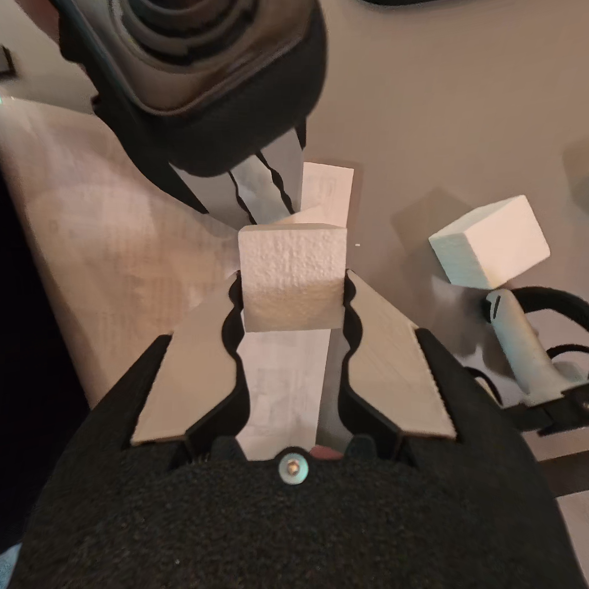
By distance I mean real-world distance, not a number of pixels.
What is the Euclidean distance between the point at (260, 348) and the point at (548, 453)?
Around 31.9 cm.

Compute the norm of the vector from the point at (457, 302) to the point at (571, 157).
Around 15.5 cm.

distance camera the point at (457, 302)
Around 24.6 cm.

Please give distance of the point at (71, 279) from the point at (331, 108).
Around 25.9 cm.

How much farther than the point at (57, 199) is the point at (548, 453) from the camera?
Around 5.2 cm.

What's the depth to the point at (571, 157)?
Around 23.1 cm.

Estimate the camera's range to the point at (260, 348).
Around 24.2 cm.

